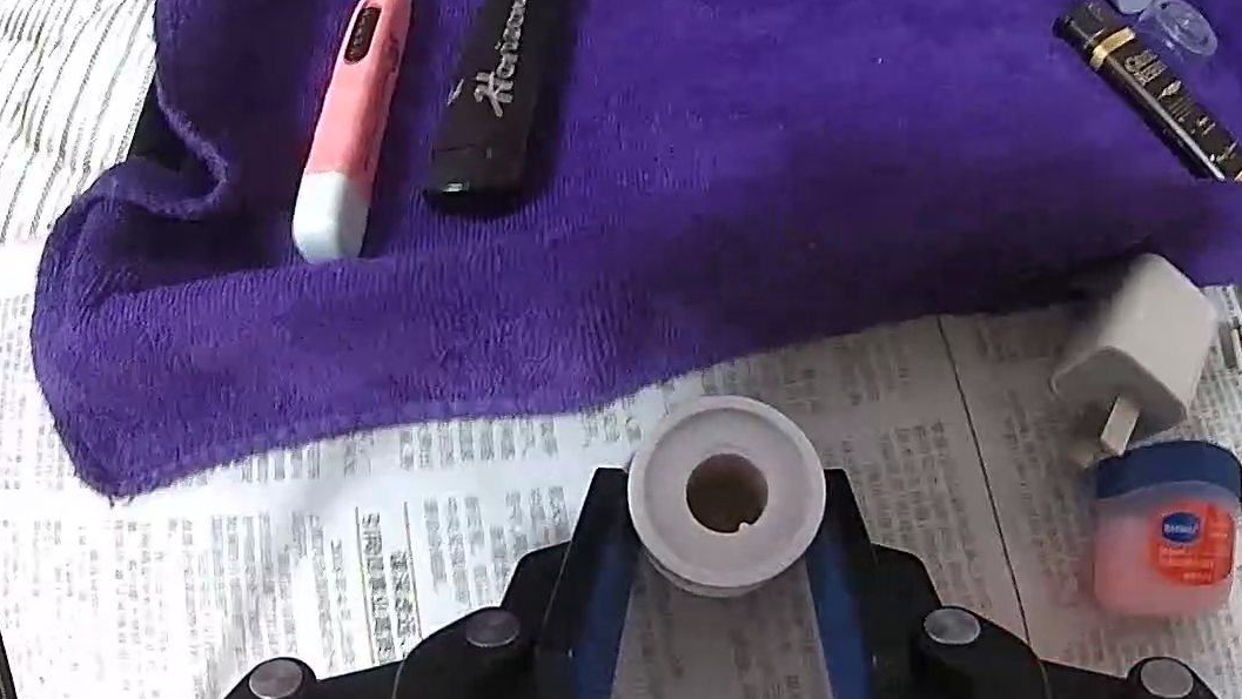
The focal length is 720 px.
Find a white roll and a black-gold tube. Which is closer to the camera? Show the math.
White roll: at (726, 490), depth ≈ 10.8 cm
Black-gold tube: at (1092, 29), depth ≈ 18.1 cm
Comparison: 10.8 < 18.1
Closer: white roll
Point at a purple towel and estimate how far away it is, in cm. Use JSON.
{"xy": [824, 114], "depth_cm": 16.5}
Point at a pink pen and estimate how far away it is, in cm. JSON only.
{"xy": [341, 167], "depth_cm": 12.9}
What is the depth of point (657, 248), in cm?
11.0
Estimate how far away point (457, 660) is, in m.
0.072
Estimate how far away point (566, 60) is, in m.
0.165
